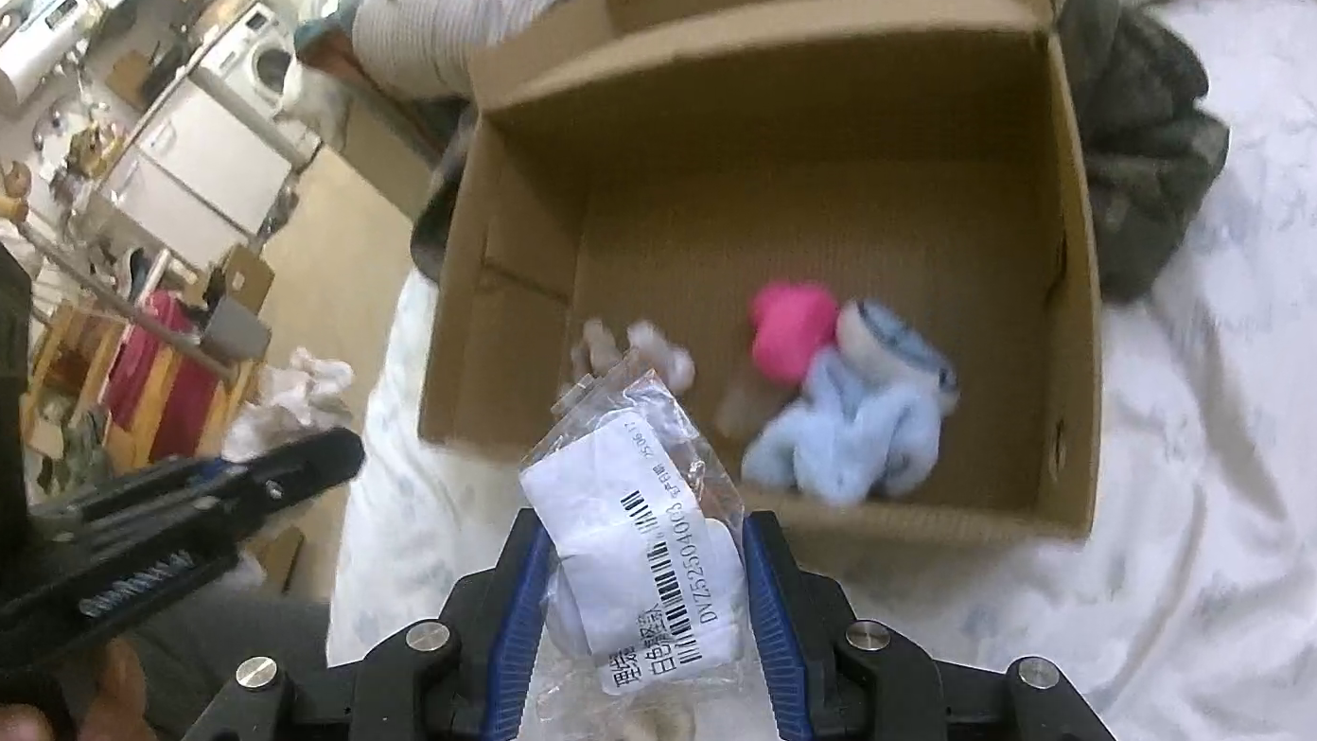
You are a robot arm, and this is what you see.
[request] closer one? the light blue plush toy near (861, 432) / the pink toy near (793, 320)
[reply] the light blue plush toy
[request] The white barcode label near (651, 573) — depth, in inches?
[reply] 4.5 in
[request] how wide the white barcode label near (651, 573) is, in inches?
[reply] 1.3 in
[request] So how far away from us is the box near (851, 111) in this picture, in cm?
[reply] 24.3 cm
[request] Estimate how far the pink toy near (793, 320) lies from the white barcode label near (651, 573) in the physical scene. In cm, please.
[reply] 16.6 cm
